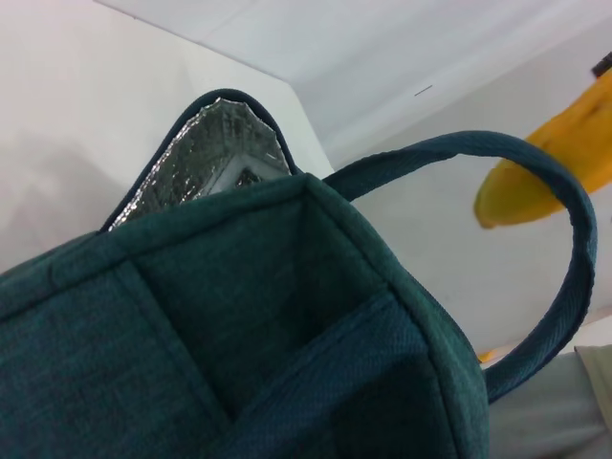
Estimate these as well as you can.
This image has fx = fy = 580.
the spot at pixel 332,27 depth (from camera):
28.4 inches
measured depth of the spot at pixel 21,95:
13.8 inches
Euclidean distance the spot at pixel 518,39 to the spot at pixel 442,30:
14.8 inches
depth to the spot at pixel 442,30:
36.2 inches
